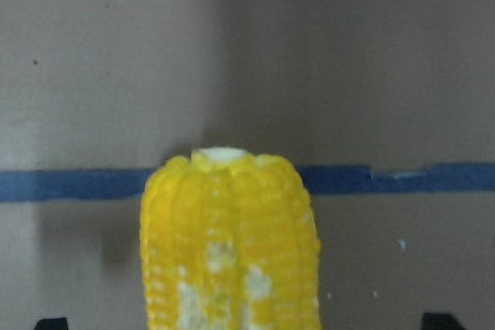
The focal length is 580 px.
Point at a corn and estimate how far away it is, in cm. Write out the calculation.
Position in the image: (230, 245)
Edge pixels: (145, 290), (317, 281)
Apparent size = √((317 − 145)² + (290 − 281)²) = 172 px
Physical size ≈ 4.7 cm
Depth = focal length × physical size ÷ apparent size = 580 × 4.7 ÷ 172 = 15.8 cm
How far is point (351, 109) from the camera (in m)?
0.194
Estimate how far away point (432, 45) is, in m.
0.194
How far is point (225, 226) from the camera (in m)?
0.145
